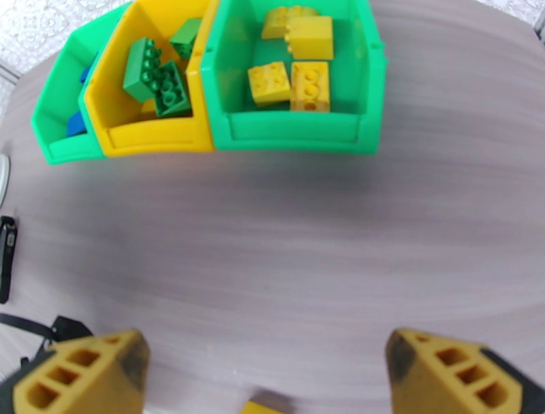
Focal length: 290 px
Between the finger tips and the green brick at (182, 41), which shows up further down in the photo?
In the photo, the finger tips appear further down.

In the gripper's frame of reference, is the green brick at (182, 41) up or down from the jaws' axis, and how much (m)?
For the arm to point straight at the green brick at (182, 41), its up/down shift in the gripper frame is 0.125 m up.

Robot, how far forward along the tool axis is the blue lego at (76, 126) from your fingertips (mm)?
About 213 mm.

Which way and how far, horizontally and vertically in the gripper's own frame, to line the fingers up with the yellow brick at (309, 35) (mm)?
In the gripper's own frame, pointing the fingers straight at the yellow brick at (309, 35) calls for a shift of 32 mm to the right and 121 mm up.

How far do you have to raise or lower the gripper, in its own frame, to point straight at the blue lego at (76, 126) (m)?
The gripper's vertical error to the blue lego at (76, 126), expressed in its own frame, is 0.050 m up.

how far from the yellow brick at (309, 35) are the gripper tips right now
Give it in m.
The fingertips are 0.234 m from the yellow brick at (309, 35).

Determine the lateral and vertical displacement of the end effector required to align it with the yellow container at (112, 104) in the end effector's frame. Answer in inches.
The sideways and vertical offset from the gripper's axis to the yellow container at (112, 104) is 6.0 in to the left and 2.7 in up.

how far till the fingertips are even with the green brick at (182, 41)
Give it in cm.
Close to 23.4 cm.

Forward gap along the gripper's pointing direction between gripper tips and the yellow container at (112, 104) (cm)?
About 19.0 cm, forward only.

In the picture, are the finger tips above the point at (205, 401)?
Yes.

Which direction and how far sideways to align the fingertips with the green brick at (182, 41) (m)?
That's 0.091 m to the left.

